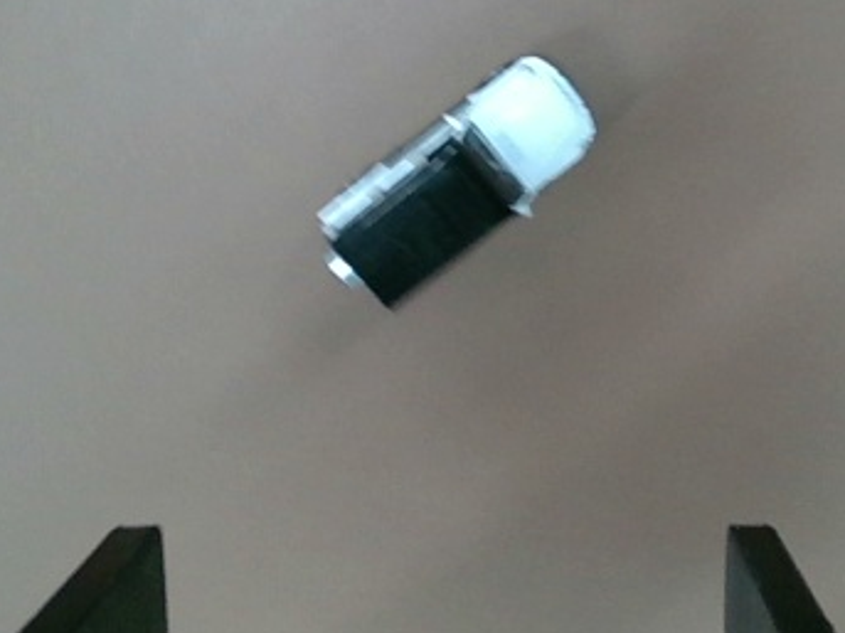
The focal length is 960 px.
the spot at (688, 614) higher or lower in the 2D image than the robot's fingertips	lower
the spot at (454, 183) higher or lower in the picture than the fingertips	higher
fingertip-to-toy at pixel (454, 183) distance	10 inches
